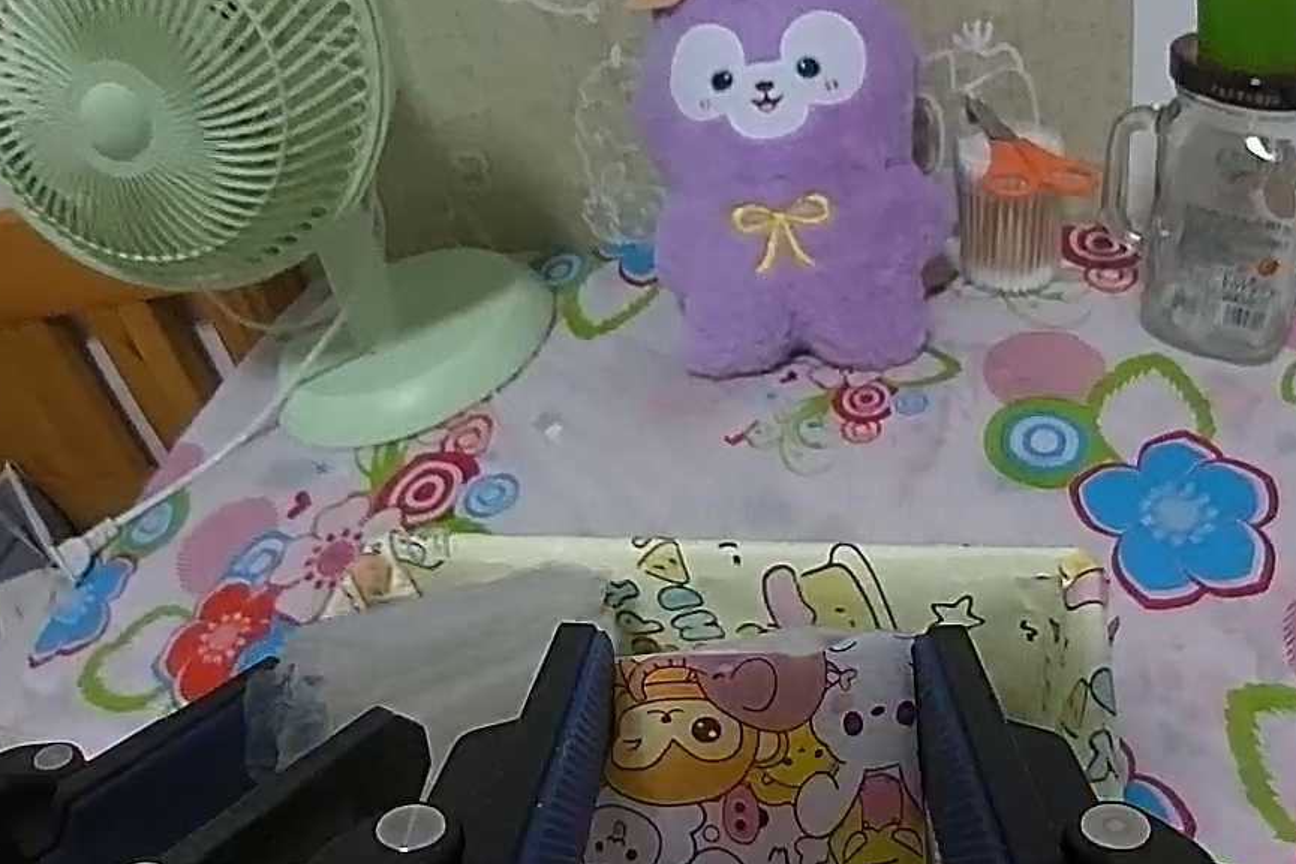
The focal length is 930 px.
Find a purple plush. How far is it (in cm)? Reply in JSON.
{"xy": [805, 228], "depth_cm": 39.9}
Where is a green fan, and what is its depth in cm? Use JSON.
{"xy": [171, 53], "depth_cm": 27.6}
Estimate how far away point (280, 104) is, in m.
0.304
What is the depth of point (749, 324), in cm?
41.9
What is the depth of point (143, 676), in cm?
34.1
